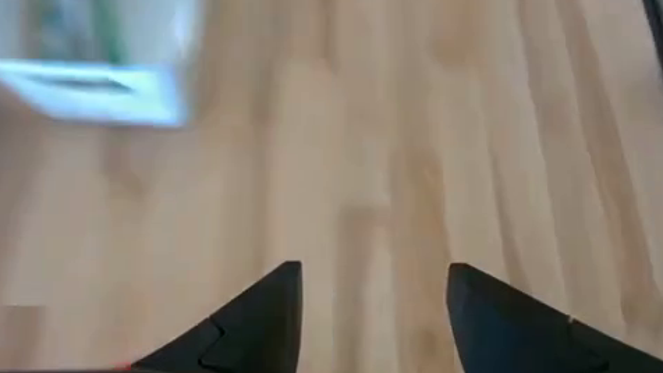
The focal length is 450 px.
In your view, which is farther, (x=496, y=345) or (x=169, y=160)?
(x=169, y=160)

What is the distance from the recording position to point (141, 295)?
30.9 centimetres

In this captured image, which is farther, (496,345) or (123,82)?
(123,82)

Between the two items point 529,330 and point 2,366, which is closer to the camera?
point 529,330

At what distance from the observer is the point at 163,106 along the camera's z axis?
32.8cm

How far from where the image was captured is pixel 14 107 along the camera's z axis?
350mm

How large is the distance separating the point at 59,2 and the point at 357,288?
309 mm

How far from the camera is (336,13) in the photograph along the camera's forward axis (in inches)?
16.39

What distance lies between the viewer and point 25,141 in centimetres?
34.1

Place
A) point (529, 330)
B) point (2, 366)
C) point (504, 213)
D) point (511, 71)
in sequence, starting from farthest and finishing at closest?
1. point (511, 71)
2. point (504, 213)
3. point (2, 366)
4. point (529, 330)

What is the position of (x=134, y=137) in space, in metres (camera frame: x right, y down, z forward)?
(-0.153, -0.038, 0.352)

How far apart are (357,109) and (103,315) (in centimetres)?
24.6

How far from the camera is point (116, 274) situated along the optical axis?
313 millimetres

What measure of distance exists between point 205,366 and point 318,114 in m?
0.33

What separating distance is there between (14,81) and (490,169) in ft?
1.16

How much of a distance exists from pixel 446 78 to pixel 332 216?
0.546 feet

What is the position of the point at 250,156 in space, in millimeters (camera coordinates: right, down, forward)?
(-64, -23, 356)

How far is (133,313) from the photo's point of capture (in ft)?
1.00

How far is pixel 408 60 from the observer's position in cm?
40.5

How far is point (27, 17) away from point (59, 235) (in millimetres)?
162

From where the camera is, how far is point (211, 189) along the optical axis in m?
0.34

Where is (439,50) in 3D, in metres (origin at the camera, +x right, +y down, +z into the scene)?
(0.098, -0.123, 0.413)

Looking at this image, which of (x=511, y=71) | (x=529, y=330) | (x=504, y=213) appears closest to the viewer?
(x=529, y=330)
